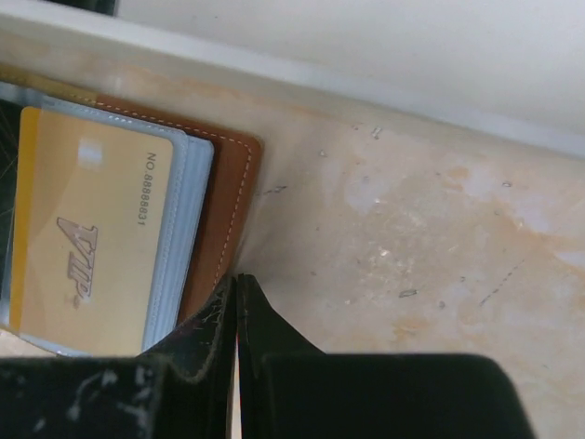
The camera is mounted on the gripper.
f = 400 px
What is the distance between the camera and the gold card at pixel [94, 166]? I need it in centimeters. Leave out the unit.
13.2
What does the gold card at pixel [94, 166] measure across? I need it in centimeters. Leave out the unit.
5.2
